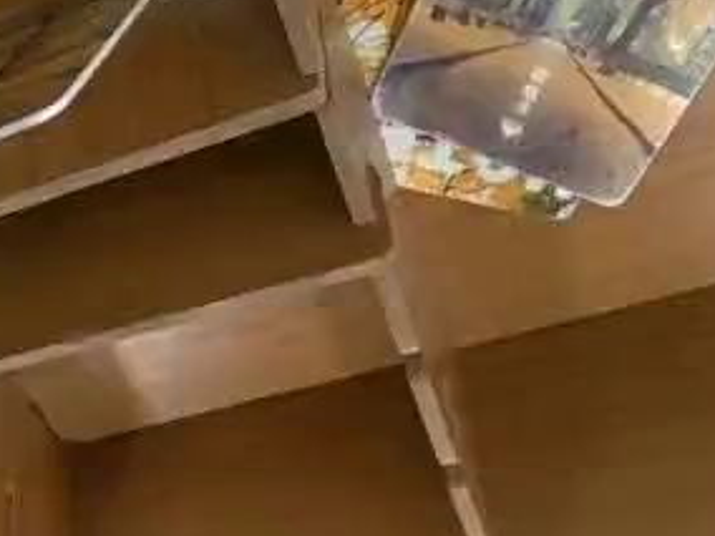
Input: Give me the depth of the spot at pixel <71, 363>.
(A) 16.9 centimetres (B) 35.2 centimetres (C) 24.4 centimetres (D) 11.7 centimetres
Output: C
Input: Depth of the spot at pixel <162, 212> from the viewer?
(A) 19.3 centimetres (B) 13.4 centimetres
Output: A
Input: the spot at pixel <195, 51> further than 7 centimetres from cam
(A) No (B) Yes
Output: B
